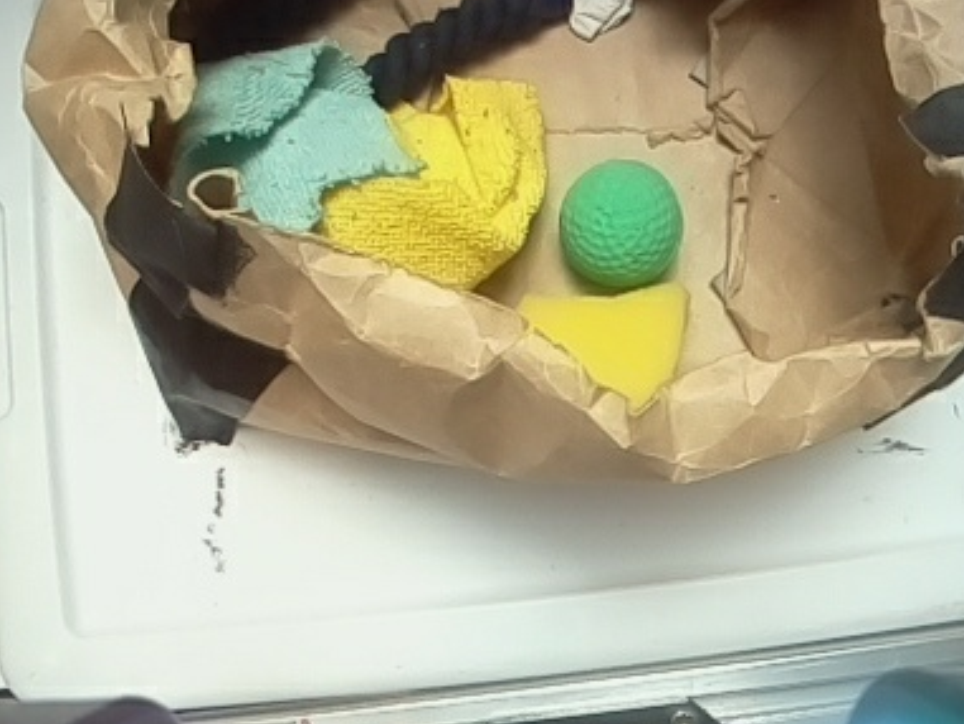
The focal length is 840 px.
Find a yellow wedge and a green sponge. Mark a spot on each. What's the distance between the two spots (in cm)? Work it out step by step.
Yellow wedge: pixel (613, 340), depth: about 26.0 cm
Green sponge: pixel (623, 226), depth: about 26.0 cm
Difference in the image plane: about 3.6 cm
Depth difference = 26.0 - 26.0 = 0.0 cm
Straight-line distance = sqrt(difference in the image plane^2 + depth difference^2) = sqrt(3.6^2 + 0.0^2) = 3.6 cm
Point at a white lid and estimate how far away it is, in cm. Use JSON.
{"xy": [568, 570], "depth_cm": 27.8}
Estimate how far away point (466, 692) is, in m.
0.281
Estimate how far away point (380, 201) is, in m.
0.237
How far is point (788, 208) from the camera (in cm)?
28.8
